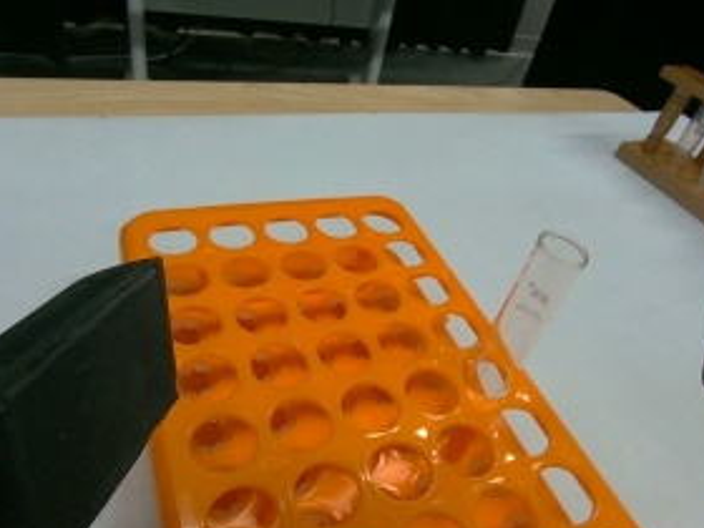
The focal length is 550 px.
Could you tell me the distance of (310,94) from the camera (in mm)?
494

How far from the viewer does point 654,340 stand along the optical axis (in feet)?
0.967

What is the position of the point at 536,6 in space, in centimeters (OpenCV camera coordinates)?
(88.0, -122.8, 252.8)

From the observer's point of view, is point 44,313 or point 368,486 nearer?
point 44,313

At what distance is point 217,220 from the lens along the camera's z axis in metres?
0.228

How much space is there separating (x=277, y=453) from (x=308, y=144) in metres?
0.269

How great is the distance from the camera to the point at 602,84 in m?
1.356

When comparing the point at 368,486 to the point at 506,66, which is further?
the point at 506,66

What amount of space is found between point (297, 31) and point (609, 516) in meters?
2.260

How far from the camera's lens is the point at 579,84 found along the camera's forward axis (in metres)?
1.420

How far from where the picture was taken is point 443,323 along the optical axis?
21.0cm

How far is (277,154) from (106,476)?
1.026ft

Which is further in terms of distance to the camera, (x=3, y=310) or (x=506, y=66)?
(x=506, y=66)

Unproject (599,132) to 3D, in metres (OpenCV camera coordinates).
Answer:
(0.241, -0.129, 0.515)

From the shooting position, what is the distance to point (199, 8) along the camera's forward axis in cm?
160.2

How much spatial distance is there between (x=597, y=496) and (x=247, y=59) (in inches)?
80.72

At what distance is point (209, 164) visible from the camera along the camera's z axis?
1.129ft

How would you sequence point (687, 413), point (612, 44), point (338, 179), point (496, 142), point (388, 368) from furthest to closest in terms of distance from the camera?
point (612, 44) → point (496, 142) → point (338, 179) → point (687, 413) → point (388, 368)

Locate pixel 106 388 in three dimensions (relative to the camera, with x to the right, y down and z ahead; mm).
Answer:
(-31, 16, 71)

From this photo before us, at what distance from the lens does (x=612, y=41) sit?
131.1 cm

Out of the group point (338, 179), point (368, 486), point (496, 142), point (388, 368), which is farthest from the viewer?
point (496, 142)

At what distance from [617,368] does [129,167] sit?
29.2 centimetres

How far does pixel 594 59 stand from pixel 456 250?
4.260 ft
